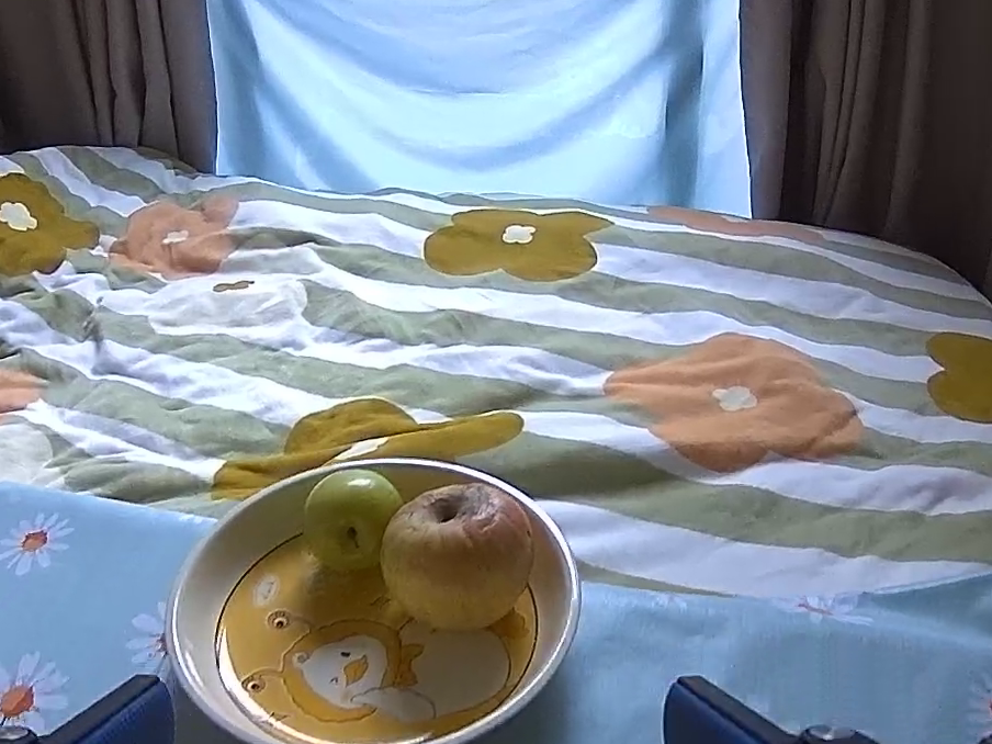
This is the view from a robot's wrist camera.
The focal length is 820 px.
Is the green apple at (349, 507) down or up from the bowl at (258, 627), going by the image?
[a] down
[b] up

b

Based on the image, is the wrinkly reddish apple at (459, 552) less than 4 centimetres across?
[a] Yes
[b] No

b

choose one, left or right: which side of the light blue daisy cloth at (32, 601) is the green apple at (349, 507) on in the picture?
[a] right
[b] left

a

